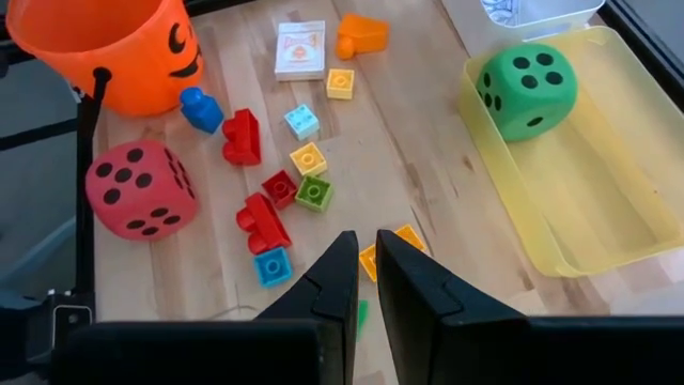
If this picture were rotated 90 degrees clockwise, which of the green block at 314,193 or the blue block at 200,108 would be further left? the green block
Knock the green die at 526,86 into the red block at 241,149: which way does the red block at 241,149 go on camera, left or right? left
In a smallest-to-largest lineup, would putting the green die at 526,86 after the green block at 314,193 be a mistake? no
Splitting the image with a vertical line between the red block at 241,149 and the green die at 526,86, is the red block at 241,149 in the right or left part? left
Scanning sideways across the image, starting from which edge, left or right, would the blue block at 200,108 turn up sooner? left
